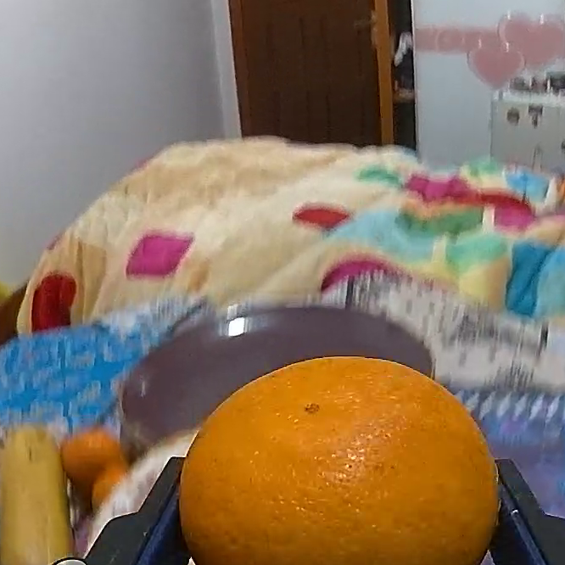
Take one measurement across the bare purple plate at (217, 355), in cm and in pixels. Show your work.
Physical size ~ 19.4 cm
Opposite edges: (120, 394), (398, 325)
Apparent size = sqrt((398 - 120)**2 + (394 - 325)**2) = 286 px
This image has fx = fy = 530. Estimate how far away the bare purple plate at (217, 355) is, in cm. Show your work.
Distance = focal length * physical size / apparent size = 530 * 19.4 / 286 = 36.0 cm
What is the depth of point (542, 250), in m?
0.599
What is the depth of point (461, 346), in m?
0.355
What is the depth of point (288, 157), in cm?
99.6
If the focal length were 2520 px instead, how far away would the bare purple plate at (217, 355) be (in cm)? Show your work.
Distance = focal length * physical size / apparent size = 2520 * 19.4 / 286 = 170.9 cm
